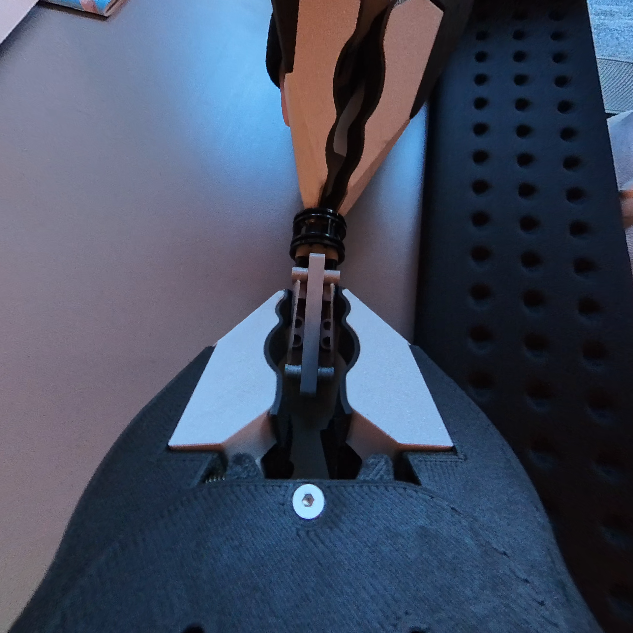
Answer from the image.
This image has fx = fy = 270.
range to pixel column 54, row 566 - 0.05 metres.
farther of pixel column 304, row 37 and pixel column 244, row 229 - Pixel column 244, row 229.
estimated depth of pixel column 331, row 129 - 0.12 metres.
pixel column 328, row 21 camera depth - 0.11 metres.
